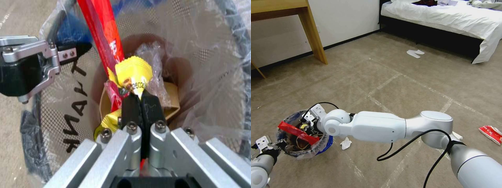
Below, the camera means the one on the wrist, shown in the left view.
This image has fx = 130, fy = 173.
The camera is separated from the spot at [11, 100] by 63.9 cm.
Along the optical axis, the spot at [8, 139] is offset behind the spot at [139, 93] by 43.7 cm.
The camera is separated from the spot at [19, 171] by 51.5 cm.
Seen from the camera, the spot at [33, 8] lies at a depth of 86.3 cm.
The photo places the spot at [6, 172] at a depth of 51.6 cm.
The camera sees the spot at [35, 9] at a depth of 85.6 cm.
